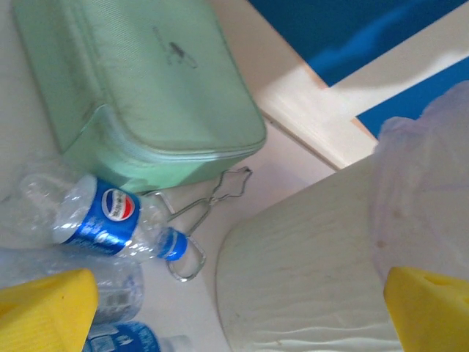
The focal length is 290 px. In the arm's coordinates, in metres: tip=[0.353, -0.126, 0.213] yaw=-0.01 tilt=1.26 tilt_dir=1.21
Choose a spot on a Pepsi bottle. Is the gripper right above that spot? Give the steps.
Pepsi bottle: pixel (110, 215)
Spot straight below the gripper: (38, 342)
Offset right in the image ≈ 0.002 m
Offset up in the image ≈ 0.079 m
Image right, in the arm's axes = (cos(yaw), sin(yaw)) = (cos(-0.01), sin(-0.01)) = (1.000, -0.010)
Image up, in the arm's axes = (-sin(yaw), cos(yaw)) = (0.010, 1.000)
Move = offset right · image right + offset up · image up = 0.002 · (1.000, -0.010) + 0.079 · (0.010, 1.000) = (0.003, 0.079) m
Target = tip + move = (0.353, -0.126) + (0.003, 0.079) = (0.356, -0.047) m
Distance to move = √(0.003² + 0.079²) = 0.079 m
Lined up (within 0.02 m)? 0.079 ≥ 0.02, so no
